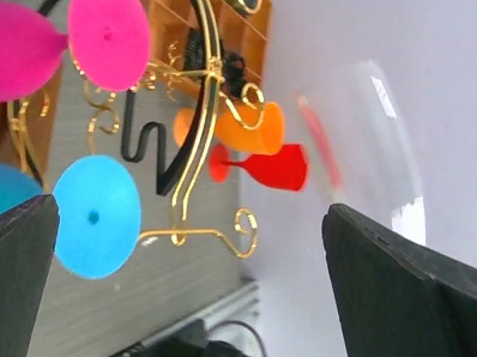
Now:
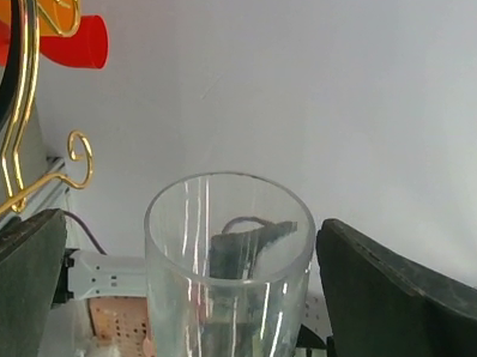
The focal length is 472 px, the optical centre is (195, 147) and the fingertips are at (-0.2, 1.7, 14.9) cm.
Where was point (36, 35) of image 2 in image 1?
[214, 111]
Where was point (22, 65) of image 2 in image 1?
[198, 130]
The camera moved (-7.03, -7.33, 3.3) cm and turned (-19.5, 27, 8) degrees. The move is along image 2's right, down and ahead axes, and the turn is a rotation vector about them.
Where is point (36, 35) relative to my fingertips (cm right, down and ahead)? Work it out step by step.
Same point in image 1: (214, 111)
Lens distortion: small
With the camera's turn undone = (214, 111) rotated by (19.5, -27, -8) degrees = (-54, -63)
Disparity in y = -63 - 35 = -98 px
Pixels from centre = -63 - 147 = -210 px
Depth = (focal length * move down - pixels from centre * move ahead) / disparity = (472 * (-7.33) - (-210) * 3.3) / (-98) = (-3459.76 - (-693)) / (-98) = -2766.76 / (-98) = 28.2 cm
Right of the camera = (x - centre x) * depth / focal length = (36 - 195) * 28.2 / 472 = -9.5 cm
Down from the camera = (y - centre y) * depth / focal length = (35 - 147) * 28.2 / 472 = -6.7 cm
Offset = (right, down, depth) - fingertips = (-9.5, -6.7, 28.2) - (-0.2, 1.7, 14.9) = (-9.3, -8.4, 13.3) cm
Between the fingers? no
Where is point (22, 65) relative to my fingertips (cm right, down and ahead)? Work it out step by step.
Same point in image 1: (198, 130)
Lens distortion: small
With the camera's turn undone = (198, 130) rotated by (19.5, -27, -8) degrees = (-70, -38)
Disparity in y = -38 - 65 = -103 px
Pixels from centre = -38 - 147 = -185 px
Depth = (focal length * move down - pixels from centre * move ahead) / disparity = (472 * (-7.33) - (-185) * 3.3) / (-103) = (-3459.76 - (-610.5)) / (-103) = -2849.26 / (-103) = 27.7 cm
Right of the camera ~ -10.3 cm
Down from the camera ~ -4.9 cm
Offset = (right, down, depth) - fingertips = (-10.3, -4.9, 27.7) - (-0.2, 1.7, 14.9) = (-10.1, -6.6, 12.8) cm
Between the fingers? no
